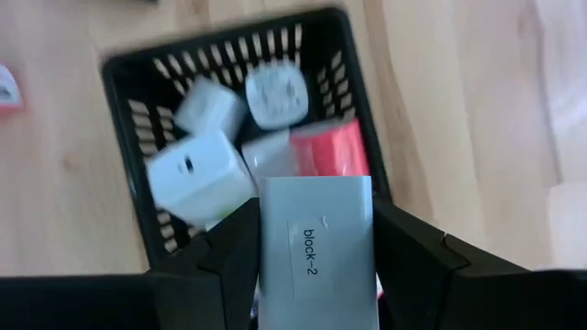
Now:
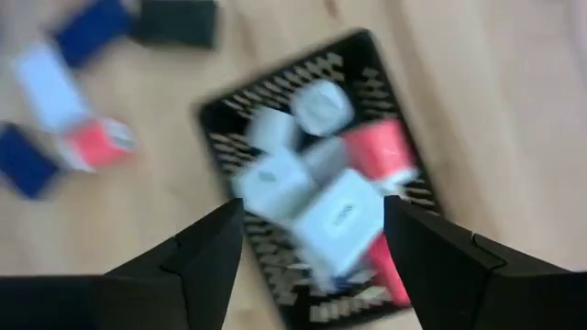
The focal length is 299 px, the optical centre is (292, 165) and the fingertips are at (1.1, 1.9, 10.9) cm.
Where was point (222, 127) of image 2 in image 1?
[145, 95]
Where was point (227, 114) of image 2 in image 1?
[155, 79]
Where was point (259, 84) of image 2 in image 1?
[203, 48]
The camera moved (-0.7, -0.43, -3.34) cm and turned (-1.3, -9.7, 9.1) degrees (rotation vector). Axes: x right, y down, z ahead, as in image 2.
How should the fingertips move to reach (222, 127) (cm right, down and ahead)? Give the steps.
Same point in image 1: (145, 95)
Lens distortion: small
With the camera's turn undone = (145, 95) rotated by (1.3, 9.7, -9.1) degrees = (194, 112)
Disparity in x = 194 − 222 = -28 px
Pixels from centre = 194 − 292 = -98 px
Depth = (focal length × move right − pixels from centre × move ahead) / disparity = (299 × (-0.7) − (-98) × (-3.34)) / (-28) = (-209.3 − 327.32) / (-28) = -536.62 / (-28) = 19.2 cm
Right of the camera = (x − centre x) × depth / focal length = (222 − 292) × 19.2 / 299 = -4.5 cm
Down from the camera = (y − centre y) × depth / focal length = (127 − 165) × 19.2 / 299 = -2.4 cm
Offset = (right, down, depth) − fingertips = (-4.5, -2.4, 19.2) − (1.1, 1.9, 10.9) = (-5.6, -4.3, 8.3) cm
Between the fingers? no
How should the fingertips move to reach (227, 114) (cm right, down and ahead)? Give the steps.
Same point in image 1: (155, 79)
Lens distortion: small
With the camera's turn undone = (155, 79) rotated by (1.3, 9.7, -9.1) degrees = (200, 95)
Disparity in x = 200 − 227 = -27 px
Pixels from centre = 200 − 292 = -92 px
Depth = (focal length × move right − pixels from centre × move ahead) / disparity = (299 × (-0.7) − (-92) × (-3.34)) / (-27) = (-209.3 − 307.28) / (-27) = -516.58 / (-27) = 19.1 cm
Right of the camera = (x − centre x) × depth / focal length = (227 − 292) × 19.1 / 299 = -4.2 cm
Down from the camera = (y − centre y) × depth / focal length = (114 − 165) × 19.1 / 299 = -3.3 cm
Offset = (right, down, depth) − fingertips = (-4.2, -3.3, 19.1) − (1.1, 1.9, 10.9) = (-5.3, -5.2, 8.2) cm
Between the fingers? no
